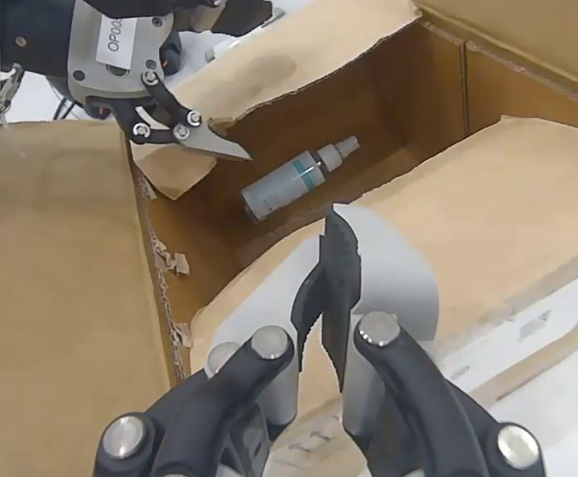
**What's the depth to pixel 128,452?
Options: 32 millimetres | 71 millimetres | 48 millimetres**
71 millimetres

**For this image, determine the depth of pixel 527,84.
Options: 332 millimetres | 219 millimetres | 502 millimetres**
219 millimetres

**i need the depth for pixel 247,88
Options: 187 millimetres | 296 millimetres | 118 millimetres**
296 millimetres

